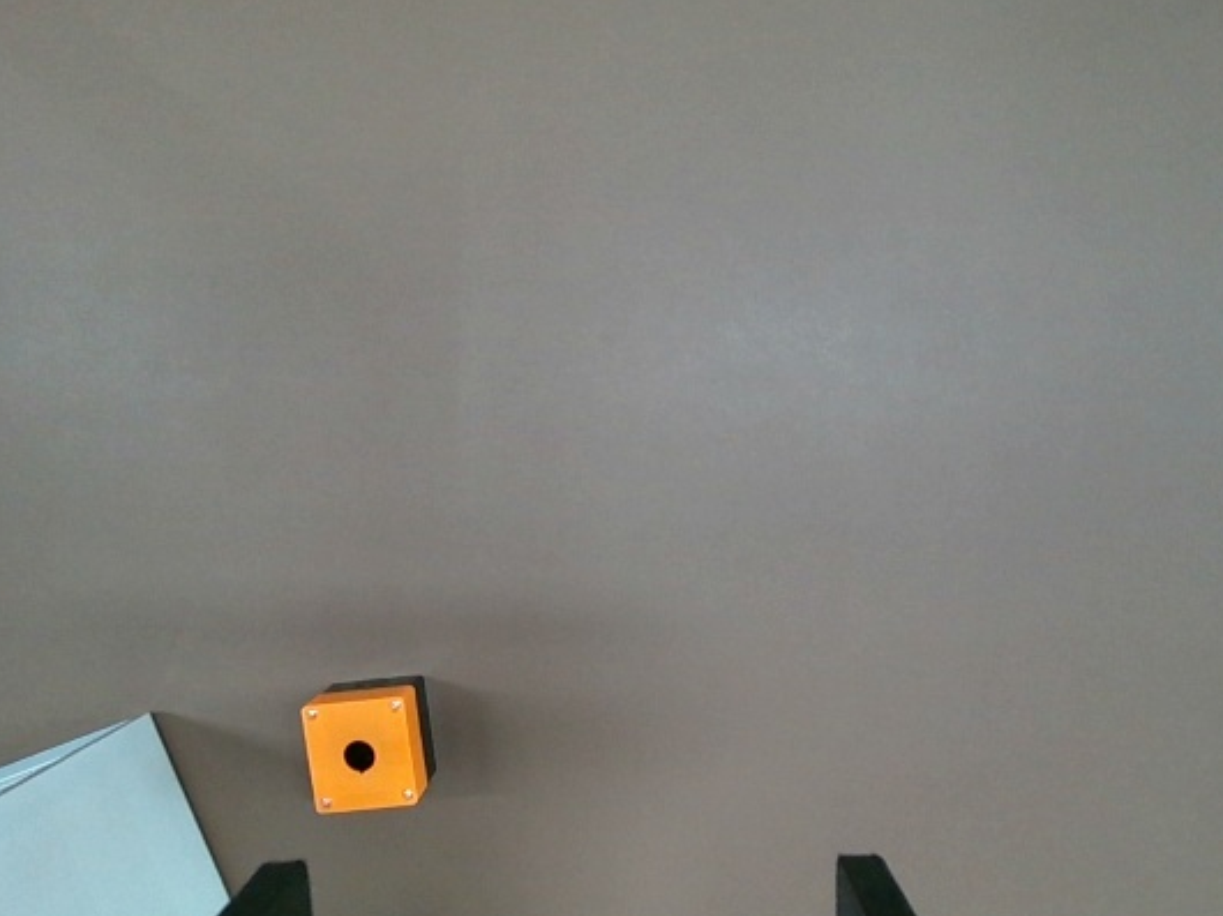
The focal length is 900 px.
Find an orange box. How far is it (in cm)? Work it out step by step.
Pixel: (368, 730)
Endpoints: (361, 681), (377, 809)
Size in the image = sqrt((377 - 361)**2 + (809 - 681)**2) = 129 px
Physical size ~ 9.0 cm
Depth = focal length * physical size / size in the image = 900 * 9.0 / 129 = 62.8 cm
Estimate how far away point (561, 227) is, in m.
0.629
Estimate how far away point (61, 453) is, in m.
0.650
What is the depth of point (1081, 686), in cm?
66.3
